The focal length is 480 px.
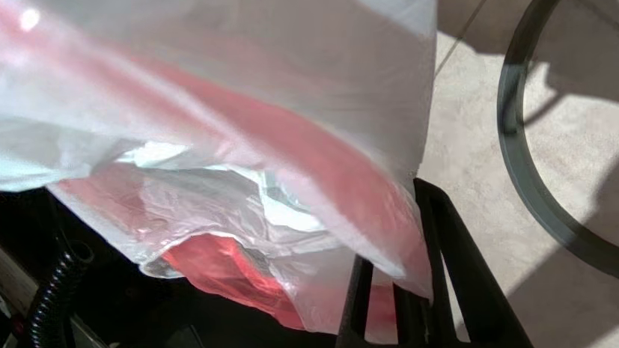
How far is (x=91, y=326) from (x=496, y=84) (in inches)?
12.91

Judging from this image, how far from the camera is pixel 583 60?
0.956 ft

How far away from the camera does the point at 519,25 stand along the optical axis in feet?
1.01

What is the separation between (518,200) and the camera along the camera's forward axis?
35.8cm

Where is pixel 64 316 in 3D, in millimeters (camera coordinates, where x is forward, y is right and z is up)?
(347, -166, -99)

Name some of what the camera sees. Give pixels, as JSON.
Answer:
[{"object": "grey ring", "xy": [515, 137]}]

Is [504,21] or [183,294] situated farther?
[183,294]

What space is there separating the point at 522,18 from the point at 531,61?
28 millimetres

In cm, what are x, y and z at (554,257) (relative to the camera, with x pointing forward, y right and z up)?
(35.5, 19.2, -6.5)

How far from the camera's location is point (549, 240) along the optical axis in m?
0.35

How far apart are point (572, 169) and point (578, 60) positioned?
0.07 meters

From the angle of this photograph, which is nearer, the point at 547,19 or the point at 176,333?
the point at 547,19

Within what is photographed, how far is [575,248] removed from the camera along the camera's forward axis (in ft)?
1.08

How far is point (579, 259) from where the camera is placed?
0.34m

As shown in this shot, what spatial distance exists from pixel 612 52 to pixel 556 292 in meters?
0.19

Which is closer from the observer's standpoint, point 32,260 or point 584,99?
point 584,99

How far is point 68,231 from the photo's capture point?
1.066 feet

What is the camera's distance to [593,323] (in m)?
0.36
